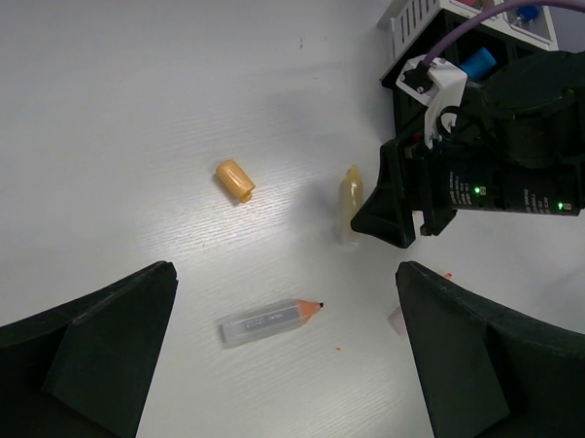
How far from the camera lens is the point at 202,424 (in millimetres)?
314

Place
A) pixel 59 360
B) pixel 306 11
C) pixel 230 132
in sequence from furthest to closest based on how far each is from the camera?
1. pixel 306 11
2. pixel 230 132
3. pixel 59 360

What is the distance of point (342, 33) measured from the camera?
1.772ft

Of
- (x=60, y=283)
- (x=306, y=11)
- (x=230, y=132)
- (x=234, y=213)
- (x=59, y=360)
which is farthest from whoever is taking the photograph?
(x=306, y=11)

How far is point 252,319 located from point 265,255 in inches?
2.62

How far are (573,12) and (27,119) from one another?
0.842 metres

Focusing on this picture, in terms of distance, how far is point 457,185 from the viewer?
1.035 ft

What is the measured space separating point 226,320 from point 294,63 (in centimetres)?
33.1

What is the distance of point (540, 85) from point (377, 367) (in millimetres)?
289

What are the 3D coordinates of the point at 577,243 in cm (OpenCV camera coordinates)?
(43.5, 3.7, 56.5)

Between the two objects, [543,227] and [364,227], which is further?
[543,227]

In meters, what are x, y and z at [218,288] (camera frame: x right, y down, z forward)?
(-0.070, 0.066, 0.358)

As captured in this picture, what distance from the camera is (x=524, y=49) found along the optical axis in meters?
0.450

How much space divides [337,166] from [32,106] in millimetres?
315

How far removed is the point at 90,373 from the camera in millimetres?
91

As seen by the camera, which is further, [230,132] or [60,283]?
[230,132]

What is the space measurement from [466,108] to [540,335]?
27.4 cm

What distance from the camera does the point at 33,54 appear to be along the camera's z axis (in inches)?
14.75

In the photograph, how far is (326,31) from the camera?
530 millimetres

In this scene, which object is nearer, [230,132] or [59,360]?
[59,360]

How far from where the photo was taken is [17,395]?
0.068 metres

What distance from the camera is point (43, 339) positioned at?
7.5cm

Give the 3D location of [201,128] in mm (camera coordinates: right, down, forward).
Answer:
(-97, -97, 411)
